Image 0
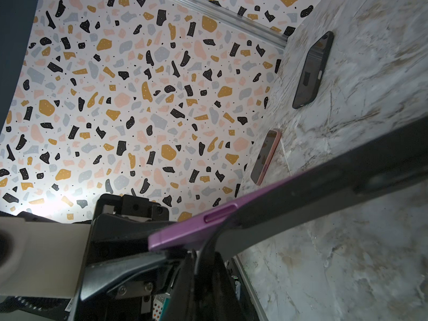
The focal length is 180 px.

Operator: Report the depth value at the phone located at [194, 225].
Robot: It's 0.092m away.
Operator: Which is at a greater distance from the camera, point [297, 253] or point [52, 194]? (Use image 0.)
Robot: Point [52, 194] sits farther back.
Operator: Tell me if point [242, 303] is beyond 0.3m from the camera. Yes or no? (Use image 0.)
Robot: yes
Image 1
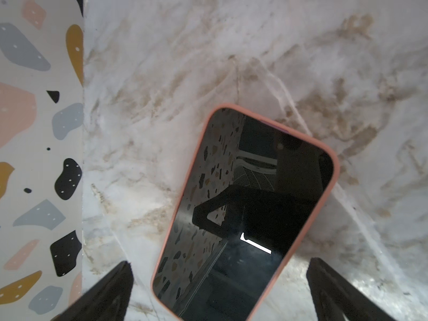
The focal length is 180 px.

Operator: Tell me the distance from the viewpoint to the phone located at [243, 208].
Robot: 0.104m.
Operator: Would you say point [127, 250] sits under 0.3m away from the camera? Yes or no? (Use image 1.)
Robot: yes
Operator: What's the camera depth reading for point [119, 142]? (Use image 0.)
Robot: Maybe 0.696m.
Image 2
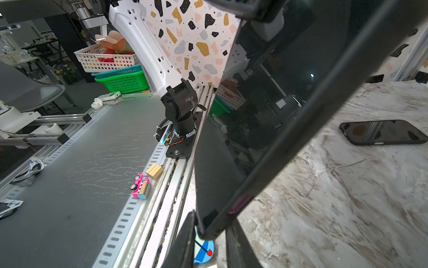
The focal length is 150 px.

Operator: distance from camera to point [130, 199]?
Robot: Looks like 0.345m.
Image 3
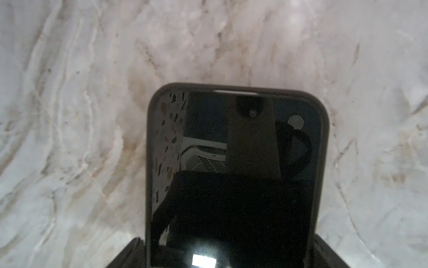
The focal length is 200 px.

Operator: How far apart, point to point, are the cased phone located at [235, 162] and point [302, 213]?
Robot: 0.035m or so.
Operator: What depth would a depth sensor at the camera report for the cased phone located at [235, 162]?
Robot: Estimated at 0.085m.
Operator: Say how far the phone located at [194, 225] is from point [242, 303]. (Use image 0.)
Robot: Looks like 0.390m.
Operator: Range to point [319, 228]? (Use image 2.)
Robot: 0.256m or so.
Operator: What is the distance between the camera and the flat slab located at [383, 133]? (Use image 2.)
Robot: 0.369m, roughly.
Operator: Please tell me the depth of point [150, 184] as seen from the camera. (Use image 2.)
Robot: The camera is 0.363m from point [150, 184].
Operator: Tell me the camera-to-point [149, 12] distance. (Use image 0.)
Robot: About 0.685m.
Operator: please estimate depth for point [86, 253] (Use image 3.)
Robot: It's 0.112m away.
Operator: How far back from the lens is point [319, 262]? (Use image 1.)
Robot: Its depth is about 0.081m.
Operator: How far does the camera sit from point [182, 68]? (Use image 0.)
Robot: Around 0.711m.
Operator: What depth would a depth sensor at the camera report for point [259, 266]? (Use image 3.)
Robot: 0.087m, roughly.
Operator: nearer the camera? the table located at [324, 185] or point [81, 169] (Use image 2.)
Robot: The table located at [324, 185], by the look of it.
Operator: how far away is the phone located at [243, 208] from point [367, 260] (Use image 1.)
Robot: They're about 0.068m apart.
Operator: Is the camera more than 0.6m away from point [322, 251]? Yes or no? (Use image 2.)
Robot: no
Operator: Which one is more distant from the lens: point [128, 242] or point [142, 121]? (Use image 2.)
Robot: I'd go with point [142, 121].
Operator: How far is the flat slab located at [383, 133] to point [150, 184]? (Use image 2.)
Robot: About 0.582m apart.
